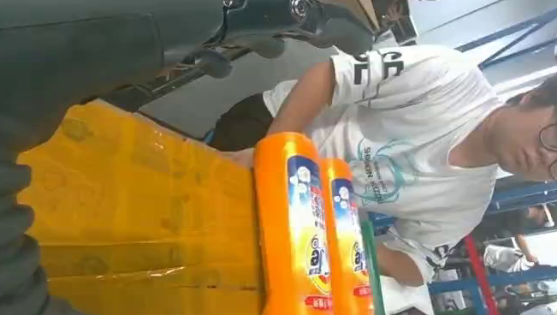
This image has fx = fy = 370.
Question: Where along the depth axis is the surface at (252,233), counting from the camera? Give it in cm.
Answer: 41.4 centimeters

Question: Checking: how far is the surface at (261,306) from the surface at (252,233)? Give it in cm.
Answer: 7.7 centimeters

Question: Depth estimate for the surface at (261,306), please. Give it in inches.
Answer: 15.4 inches

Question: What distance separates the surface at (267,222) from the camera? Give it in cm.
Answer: 40.5 centimeters

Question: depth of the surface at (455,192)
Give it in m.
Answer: 0.740 meters

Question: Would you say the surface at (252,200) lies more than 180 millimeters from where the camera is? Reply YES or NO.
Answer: YES

